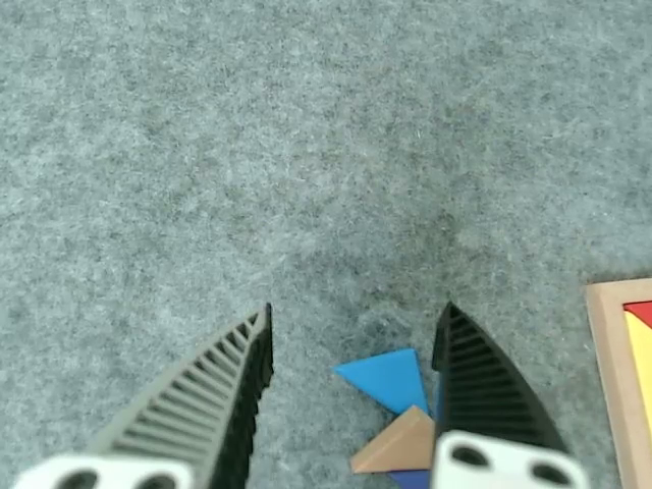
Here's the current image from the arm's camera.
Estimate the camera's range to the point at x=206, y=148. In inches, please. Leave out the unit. 7.9
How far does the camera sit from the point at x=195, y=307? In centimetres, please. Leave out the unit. 18.7
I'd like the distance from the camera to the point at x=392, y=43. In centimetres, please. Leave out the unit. 21.5
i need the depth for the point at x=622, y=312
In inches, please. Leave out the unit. 7.5
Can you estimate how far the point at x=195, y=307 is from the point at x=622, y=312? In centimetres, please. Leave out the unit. 17.7
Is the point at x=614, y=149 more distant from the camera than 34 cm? no
